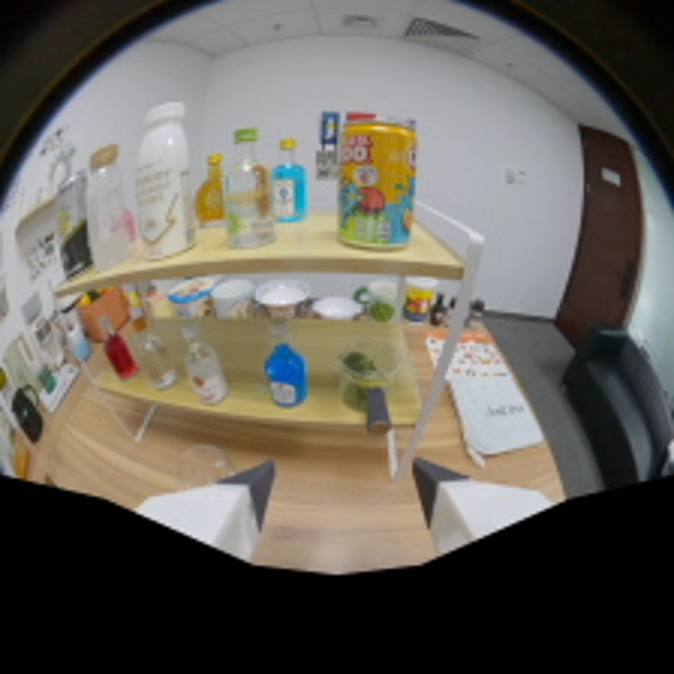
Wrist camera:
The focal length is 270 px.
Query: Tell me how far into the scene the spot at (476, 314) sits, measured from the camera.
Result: 672 millimetres
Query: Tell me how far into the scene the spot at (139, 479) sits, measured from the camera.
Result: 303 millimetres
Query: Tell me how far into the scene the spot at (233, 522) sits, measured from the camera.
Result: 69 millimetres
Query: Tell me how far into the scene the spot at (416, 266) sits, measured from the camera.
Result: 164 millimetres
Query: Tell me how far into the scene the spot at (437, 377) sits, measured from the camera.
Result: 215 millimetres
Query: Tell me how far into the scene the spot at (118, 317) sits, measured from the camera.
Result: 657 millimetres
